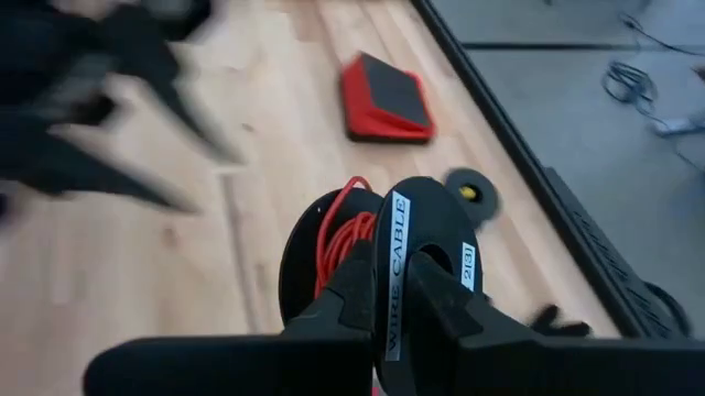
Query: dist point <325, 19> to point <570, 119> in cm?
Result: 182 centimeters
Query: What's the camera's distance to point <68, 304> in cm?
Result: 27 centimeters
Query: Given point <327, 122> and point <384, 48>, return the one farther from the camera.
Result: point <384, 48>
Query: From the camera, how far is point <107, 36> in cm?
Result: 15 centimeters
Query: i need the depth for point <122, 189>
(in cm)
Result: 15 centimeters
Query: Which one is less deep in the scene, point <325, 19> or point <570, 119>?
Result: point <325, 19>
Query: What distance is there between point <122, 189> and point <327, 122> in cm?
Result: 30 centimeters
